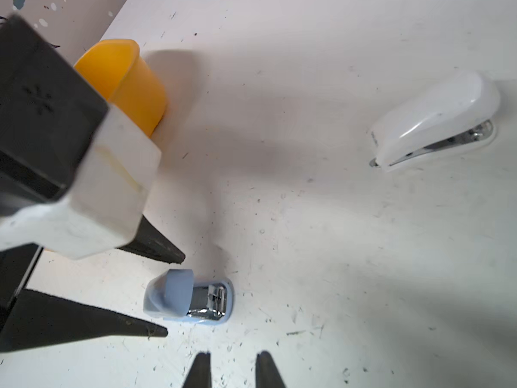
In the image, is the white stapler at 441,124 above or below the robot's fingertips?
The white stapler at 441,124 appears above the robot's fingertips in the image.
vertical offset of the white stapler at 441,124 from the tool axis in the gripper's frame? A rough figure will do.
It's 5 centimetres up in the gripper's frame.
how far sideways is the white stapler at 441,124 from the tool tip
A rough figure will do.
Roughly 11 centimetres to the right.
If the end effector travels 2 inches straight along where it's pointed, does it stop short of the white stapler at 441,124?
yep
